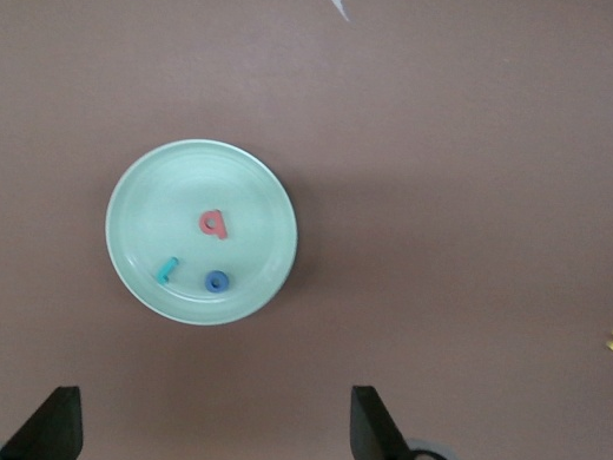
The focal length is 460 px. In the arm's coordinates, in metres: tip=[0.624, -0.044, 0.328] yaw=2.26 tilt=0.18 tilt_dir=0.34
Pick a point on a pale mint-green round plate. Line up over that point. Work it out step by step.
Pale mint-green round plate: pixel (191, 177)
Spot straight below the gripper: (255, 202)
Offset right in the picture ≈ -0.067 m
Offset up in the picture ≈ 0.027 m
Picture right, in the arm's axes = (cos(yaw), sin(yaw)) = (cos(2.26), sin(2.26)) = (-0.636, 0.772)
Picture up, in the arm's axes = (-sin(yaw), cos(yaw)) = (-0.772, -0.636)
Move = offset right * picture right + offset up * picture up = -0.067 * (-0.636, 0.772) + 0.027 * (-0.772, -0.636) = (0.022, -0.069) m
Target = tip + move = (0.624, -0.044) + (0.022, -0.069) = (0.646, -0.113) m
Length of the move = sqrt(0.022^2 + (-0.069)^2) = 0.072 m
Lined up before moving (within 0.02 m)? 0.072 >= 0.02, so no
